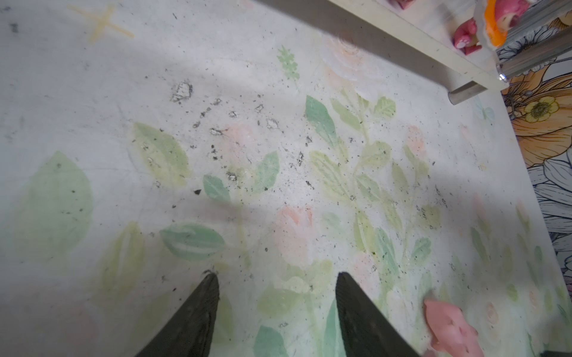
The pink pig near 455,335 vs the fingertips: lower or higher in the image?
lower

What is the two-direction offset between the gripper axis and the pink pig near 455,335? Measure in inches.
6.2 inches right, 4.4 inches down

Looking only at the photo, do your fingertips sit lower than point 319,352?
no

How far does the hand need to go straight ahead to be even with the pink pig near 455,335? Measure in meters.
about 0.034 meters

